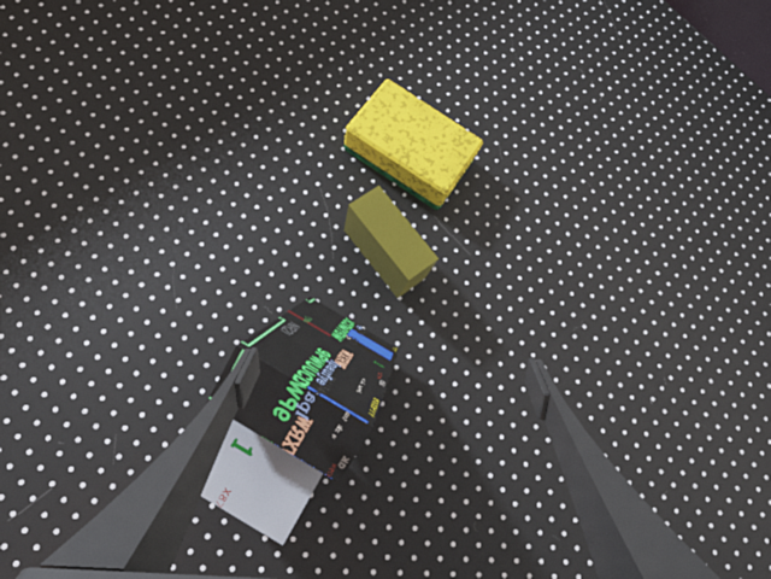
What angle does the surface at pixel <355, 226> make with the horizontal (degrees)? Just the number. 90
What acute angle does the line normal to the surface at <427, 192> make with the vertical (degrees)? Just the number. 90
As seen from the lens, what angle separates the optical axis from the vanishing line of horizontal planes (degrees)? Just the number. 70
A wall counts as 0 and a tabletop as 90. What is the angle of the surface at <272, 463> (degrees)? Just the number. 90
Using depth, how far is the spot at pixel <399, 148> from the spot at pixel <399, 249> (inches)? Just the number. 3.2
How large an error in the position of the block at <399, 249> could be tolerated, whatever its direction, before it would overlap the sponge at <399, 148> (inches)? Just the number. 1.2
